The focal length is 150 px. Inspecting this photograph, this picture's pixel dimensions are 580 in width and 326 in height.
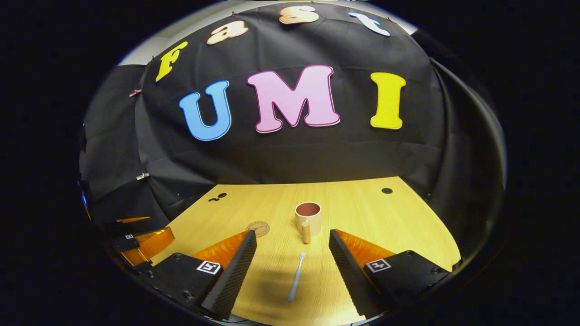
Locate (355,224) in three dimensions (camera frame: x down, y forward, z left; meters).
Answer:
(0.208, 0.396, -0.210)

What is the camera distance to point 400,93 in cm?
43.5

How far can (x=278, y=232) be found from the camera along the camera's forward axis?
43.2cm

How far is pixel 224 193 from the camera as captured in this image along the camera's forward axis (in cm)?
76.1

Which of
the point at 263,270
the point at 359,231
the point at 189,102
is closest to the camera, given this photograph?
the point at 263,270

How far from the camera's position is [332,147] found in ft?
2.05

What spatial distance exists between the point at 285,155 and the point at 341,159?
26.6 centimetres

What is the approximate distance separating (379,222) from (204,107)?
2.914ft

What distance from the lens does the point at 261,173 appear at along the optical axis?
29.79 inches

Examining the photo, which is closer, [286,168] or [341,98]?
[341,98]

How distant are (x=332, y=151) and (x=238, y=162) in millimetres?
473

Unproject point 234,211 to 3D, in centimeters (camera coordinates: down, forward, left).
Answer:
(22.0, 58.0, 24.6)

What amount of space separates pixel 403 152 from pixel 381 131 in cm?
19.5

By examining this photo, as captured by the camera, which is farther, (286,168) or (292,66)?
(286,168)

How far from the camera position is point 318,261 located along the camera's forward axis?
293mm

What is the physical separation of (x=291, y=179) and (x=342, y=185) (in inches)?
10.31

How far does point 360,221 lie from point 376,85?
61.6 centimetres

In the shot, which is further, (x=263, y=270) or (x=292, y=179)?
(x=292, y=179)

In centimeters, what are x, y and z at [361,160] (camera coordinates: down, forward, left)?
(-3.4, 64.0, -34.2)

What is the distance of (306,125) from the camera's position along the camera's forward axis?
579 millimetres

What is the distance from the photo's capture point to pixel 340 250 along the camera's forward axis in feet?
0.33

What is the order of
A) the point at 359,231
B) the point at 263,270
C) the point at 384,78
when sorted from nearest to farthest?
the point at 263,270 < the point at 359,231 < the point at 384,78

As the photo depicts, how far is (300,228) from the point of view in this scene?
1.287ft
